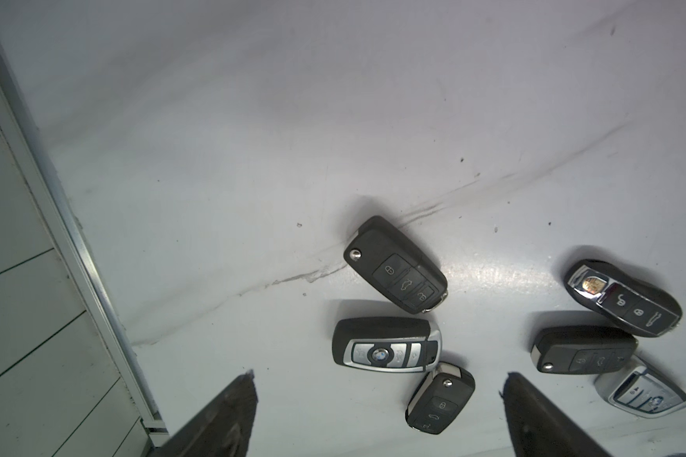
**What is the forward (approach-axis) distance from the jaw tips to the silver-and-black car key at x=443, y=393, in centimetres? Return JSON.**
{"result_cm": 6.2}

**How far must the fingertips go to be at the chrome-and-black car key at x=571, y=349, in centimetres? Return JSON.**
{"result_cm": 15.7}

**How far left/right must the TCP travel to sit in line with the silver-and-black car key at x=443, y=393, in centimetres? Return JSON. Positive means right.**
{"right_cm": 5.3}

